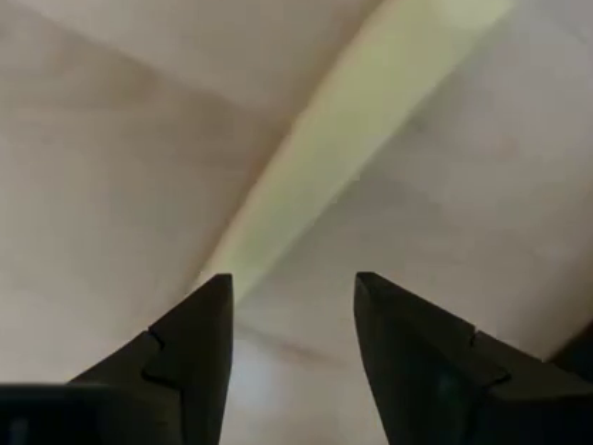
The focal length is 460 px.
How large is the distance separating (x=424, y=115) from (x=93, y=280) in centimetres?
10.0

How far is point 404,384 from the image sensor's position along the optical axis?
82mm

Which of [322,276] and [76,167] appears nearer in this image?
[76,167]

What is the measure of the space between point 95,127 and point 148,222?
29mm

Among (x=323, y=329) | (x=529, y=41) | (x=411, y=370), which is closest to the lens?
(x=411, y=370)

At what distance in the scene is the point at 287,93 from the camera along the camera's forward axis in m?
0.103

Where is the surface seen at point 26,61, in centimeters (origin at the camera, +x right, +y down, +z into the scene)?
(-6.0, -3.5, 9.5)

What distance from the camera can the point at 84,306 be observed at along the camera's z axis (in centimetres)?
13.5

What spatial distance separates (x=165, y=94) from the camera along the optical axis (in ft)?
0.332

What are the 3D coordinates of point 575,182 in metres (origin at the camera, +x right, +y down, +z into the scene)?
(0.069, -0.010, 0.122)

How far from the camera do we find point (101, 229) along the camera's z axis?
4.74 inches

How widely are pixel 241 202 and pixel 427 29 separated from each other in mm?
58

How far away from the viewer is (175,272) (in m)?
0.130

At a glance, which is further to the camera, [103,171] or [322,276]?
[322,276]

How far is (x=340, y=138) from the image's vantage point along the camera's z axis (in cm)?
10.9

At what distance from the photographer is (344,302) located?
13.9cm

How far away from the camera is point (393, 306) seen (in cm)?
8.7

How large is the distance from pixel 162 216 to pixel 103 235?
18mm

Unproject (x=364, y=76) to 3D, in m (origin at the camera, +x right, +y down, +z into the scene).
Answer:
(0.015, -0.032, 0.102)

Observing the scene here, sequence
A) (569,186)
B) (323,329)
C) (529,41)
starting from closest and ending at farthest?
(529,41), (569,186), (323,329)

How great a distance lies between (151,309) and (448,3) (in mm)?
111

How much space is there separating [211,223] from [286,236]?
0.020m

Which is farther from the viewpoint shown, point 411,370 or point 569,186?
point 569,186
